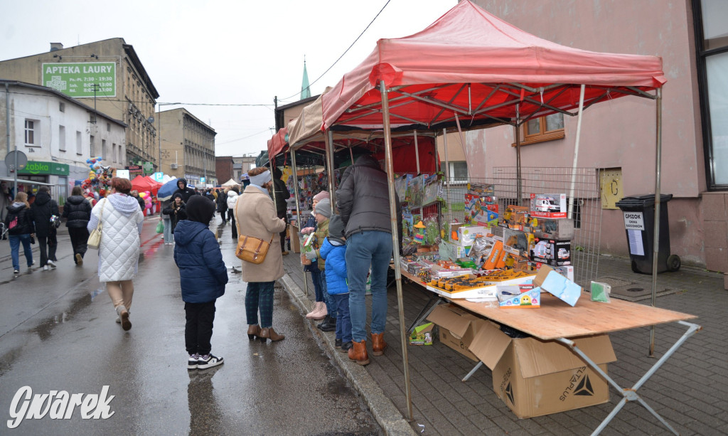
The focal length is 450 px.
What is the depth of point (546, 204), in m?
3.898
